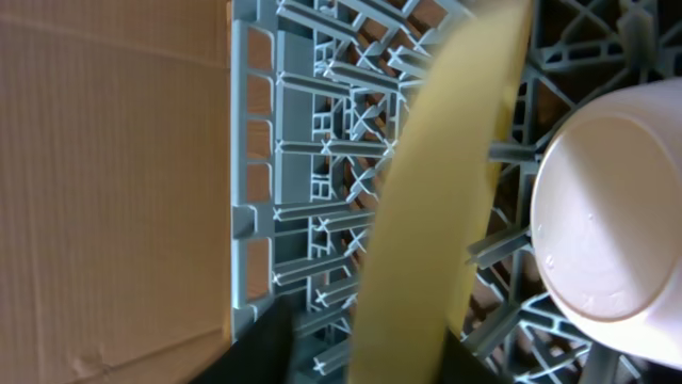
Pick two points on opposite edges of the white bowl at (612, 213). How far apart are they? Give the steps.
True span ≈ 9.7 cm
Edge pixels: (606, 95), (606, 345)
Span in the image = 345 - 95 = 250 px
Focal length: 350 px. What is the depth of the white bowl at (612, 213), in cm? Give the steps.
Depth = focal length × true span / span in the image = 350 × 9.7 / 250 = 13.6 cm
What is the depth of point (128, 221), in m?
0.412
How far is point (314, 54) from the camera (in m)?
0.343
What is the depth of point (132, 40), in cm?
39.4
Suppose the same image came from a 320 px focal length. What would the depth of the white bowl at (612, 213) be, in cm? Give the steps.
Depth = focal length × true span / span in the image = 320 × 9.7 / 250 = 12.4 cm
